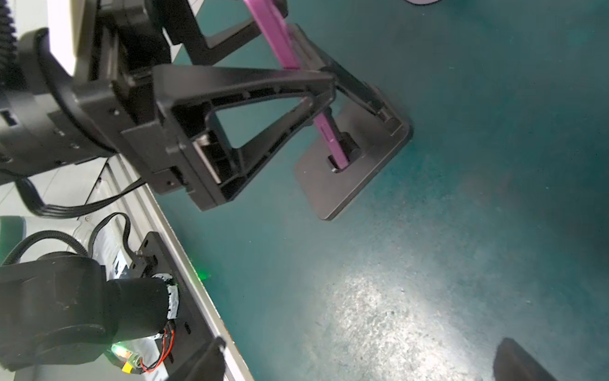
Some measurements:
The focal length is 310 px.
1. Camera-to-surface at (44, 292) range, in centimeters? Answer in JSON.
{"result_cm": 32.5}
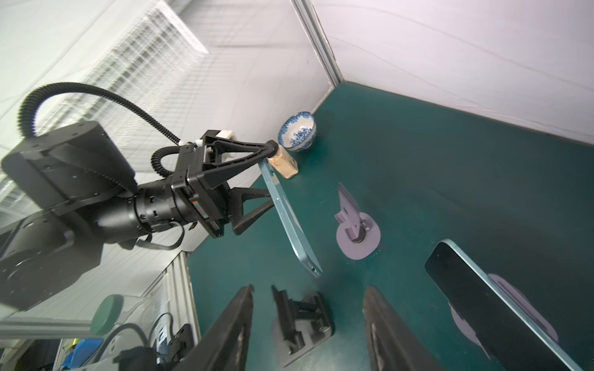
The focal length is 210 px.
2. Camera-to-surface at (87, 134) range, in centimeters? Answer in JSON.
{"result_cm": 19.0}
